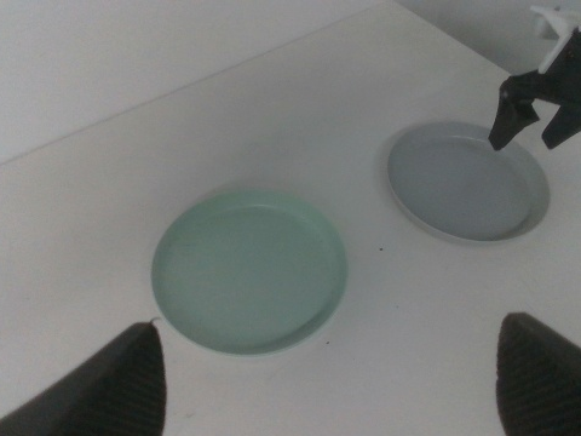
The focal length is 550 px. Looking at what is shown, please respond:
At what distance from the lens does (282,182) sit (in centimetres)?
65.2

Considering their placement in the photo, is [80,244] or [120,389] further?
[80,244]

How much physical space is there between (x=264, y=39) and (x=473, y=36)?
40.1 centimetres

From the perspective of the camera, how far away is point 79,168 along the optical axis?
64.7 cm

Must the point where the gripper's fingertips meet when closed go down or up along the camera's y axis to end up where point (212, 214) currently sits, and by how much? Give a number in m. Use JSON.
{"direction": "up", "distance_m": 0.034}

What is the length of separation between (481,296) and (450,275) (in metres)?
0.036

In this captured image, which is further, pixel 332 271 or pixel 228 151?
pixel 228 151

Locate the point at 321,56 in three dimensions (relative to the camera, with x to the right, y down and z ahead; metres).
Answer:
(0.046, -0.240, 0.812)

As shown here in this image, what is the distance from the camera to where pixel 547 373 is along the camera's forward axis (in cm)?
9.4

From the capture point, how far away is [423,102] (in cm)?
74.1

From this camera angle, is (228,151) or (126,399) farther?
(228,151)

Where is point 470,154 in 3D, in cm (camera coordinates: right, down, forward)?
(22.2, -7.9, 67.2)

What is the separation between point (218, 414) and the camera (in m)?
0.465

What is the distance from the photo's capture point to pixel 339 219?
611 millimetres

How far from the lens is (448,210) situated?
61.4 centimetres

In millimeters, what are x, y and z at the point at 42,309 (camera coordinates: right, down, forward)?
(-232, 86, 526)

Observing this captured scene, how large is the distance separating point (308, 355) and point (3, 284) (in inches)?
11.88

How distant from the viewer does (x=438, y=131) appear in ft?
2.244

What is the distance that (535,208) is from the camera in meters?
0.613

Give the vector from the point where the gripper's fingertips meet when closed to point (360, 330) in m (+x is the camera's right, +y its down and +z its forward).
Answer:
(0.058, 0.076, 0.401)

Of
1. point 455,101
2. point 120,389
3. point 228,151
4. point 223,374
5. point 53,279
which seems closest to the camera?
point 120,389

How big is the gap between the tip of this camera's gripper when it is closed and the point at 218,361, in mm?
397

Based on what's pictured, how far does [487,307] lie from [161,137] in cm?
43.1

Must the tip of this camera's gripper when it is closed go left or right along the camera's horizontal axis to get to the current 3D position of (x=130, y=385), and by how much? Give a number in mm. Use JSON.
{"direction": "left", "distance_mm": 38}

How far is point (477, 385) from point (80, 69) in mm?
531

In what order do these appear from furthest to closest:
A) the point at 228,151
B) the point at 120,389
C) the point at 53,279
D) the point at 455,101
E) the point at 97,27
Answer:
1. the point at 455,101
2. the point at 228,151
3. the point at 97,27
4. the point at 53,279
5. the point at 120,389

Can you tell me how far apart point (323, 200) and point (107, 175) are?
0.252 metres
